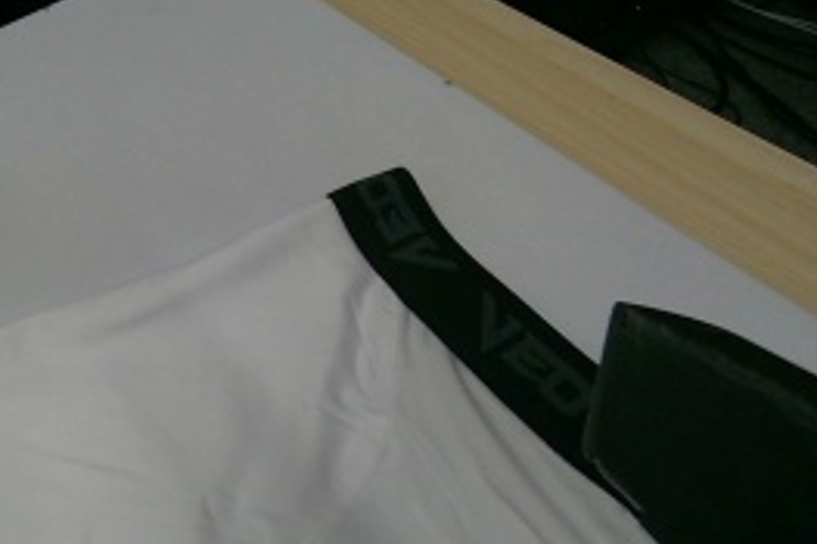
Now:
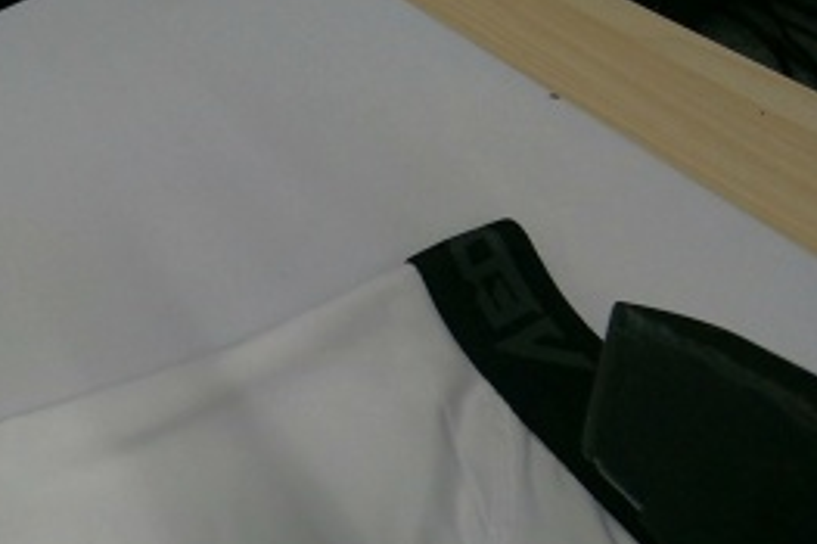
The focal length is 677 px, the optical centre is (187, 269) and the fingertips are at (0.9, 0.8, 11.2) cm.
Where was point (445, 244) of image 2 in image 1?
[355, 185]
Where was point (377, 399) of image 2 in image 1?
[301, 292]
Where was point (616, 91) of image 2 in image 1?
[502, 80]
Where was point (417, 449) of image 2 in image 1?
[329, 324]
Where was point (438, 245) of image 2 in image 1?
[349, 185]
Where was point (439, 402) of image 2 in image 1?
[346, 293]
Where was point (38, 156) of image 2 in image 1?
[48, 131]
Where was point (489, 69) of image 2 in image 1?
[398, 62]
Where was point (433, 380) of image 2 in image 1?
[342, 278]
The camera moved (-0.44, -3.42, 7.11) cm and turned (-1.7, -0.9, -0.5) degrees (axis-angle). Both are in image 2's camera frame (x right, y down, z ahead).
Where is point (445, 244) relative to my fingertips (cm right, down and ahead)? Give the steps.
In image 1: (355, 185)
Lens distortion: small
Without the rotation = (355, 185) rotated by (1.7, 0.9, 0.5) degrees = (368, 166)
Disparity in y = 166 − 244 = -78 px
Pixels from centre = 166 − 269 = -103 px
Depth = (focal length × move down − pixels from centre × move ahead) / disparity = (677 × (-3.42) − (-103) × 7.11) / (-78) = (-2315.34 − (-732.33)) / (-78) = -1583.01 / (-78) = 20.3 cm
Right of the camera = (x − centre x) × depth / focal length = (445 − 187) × 20.3 / 677 = 7.7 cm
Down from the camera = (y − centre y) × depth / focal length = (244 − 269) × 20.3 / 677 = -0.7 cm
From the fingertips = (right, down, depth) − fingertips = (7.7, -0.7, 20.3) − (0.9, 0.8, 11.2) = (6.8, -1.5, 9.1) cm
Is that point where the fingertips would close? no
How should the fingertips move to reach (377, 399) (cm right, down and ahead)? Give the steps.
In image 1: (301, 292)
Lens distortion: small
Without the rotation = (301, 292) rotated by (1.7, 0.9, 0.5) degrees = (312, 273)
Disparity in y = 273 − 399 = -126 px
Pixels from centre = 273 − 269 = 4 px
Depth = (focal length × move down − pixels from centre × move ahead) / disparity = (677 × (-3.42) − 4 × 7.11) / (-126) = (-2315.34 − 28.44) / (-126) = -2343.78 / (-126) = 18.6 cm
Right of the camera = (x − centre x) × depth / focal length = (377 − 187) × 18.6 / 677 = 5.2 cm
Down from the camera = (y − centre y) × depth / focal length = (399 − 269) × 18.6 / 677 = 3.6 cm
From the fingertips = (right, down, depth) − fingertips = (5.2, 3.6, 18.6) − (0.9, 0.8, 11.2) = (4.3, 2.8, 7.4) cm
Is that point where the fingertips would close? no
